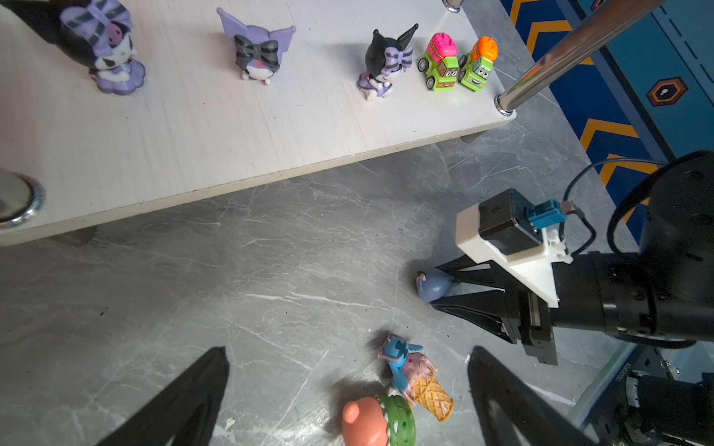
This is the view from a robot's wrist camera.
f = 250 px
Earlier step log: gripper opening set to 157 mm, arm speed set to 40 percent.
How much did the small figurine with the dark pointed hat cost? Can't tell from the photo.
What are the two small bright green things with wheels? Toy vehicles.
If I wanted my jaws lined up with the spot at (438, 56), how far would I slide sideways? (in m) Right 0.102m.
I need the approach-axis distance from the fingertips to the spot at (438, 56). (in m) 0.251m.
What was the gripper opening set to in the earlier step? The gripper opening was set to 157 mm.
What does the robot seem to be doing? Picking up toys from the floor.
